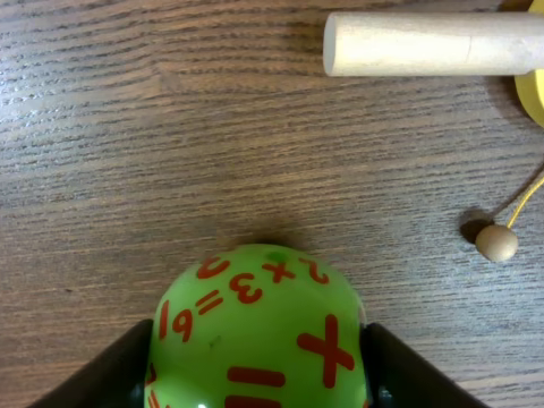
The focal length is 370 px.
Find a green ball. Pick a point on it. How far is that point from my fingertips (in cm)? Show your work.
Where the fingertips would meet: pixel (266, 337), depth ≈ 9.5 cm
Green ball: pixel (260, 315), depth ≈ 7.6 cm
Ahead = object depth − fingertip depth = 7.6 − 9.5 = -1.9 cm
Right of the fingertips ≈ -0.1 cm
Down from the fingertips ≈ -1.2 cm
Straight-line distance = √(ahead² + right² + down²) = √((-1.9)² + (-0.1)² + (-1.2)²) = 2.2 cm
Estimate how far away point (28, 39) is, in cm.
10.2
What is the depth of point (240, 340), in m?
0.072
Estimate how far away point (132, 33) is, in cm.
10.2
